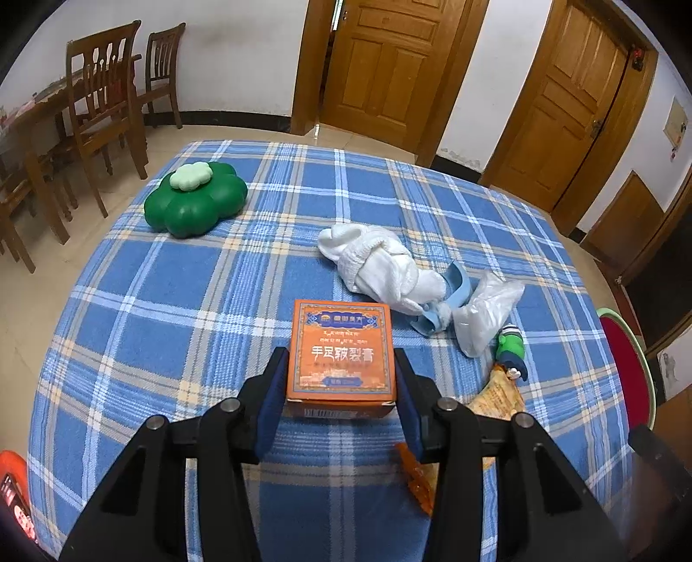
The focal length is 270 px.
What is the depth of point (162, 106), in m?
1.436
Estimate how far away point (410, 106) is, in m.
1.475
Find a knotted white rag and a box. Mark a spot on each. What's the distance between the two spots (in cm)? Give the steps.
Knotted white rag: at (376, 266), depth: about 15.8 cm
Box: at (342, 352), depth: about 10.7 cm
Difference in the image plane: about 4.4 cm
Depth difference = 15.8 - 10.7 = 5.1 cm
Distance = sqrt(difference in the image plane^2 + depth difference^2) = sqrt(4.4^2 + 5.1^2) = 6.7 cm
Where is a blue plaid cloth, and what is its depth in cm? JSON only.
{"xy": [164, 327], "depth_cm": 14.0}
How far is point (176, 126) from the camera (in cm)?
157.1
